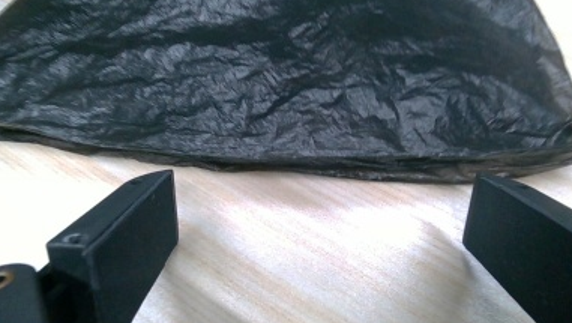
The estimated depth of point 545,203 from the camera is 7cm.
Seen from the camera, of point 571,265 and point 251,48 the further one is point 251,48.
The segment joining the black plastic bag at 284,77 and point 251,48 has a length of 2cm.
